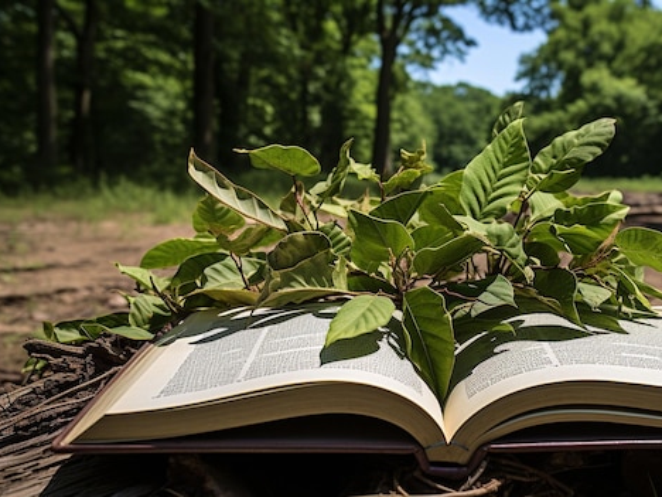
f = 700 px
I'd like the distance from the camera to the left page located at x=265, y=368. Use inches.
Around 14.8 inches
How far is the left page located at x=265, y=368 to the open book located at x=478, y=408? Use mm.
Around 116 millimetres
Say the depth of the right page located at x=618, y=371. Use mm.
Around 385 millimetres
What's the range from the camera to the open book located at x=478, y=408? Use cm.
Around 36.6 centimetres
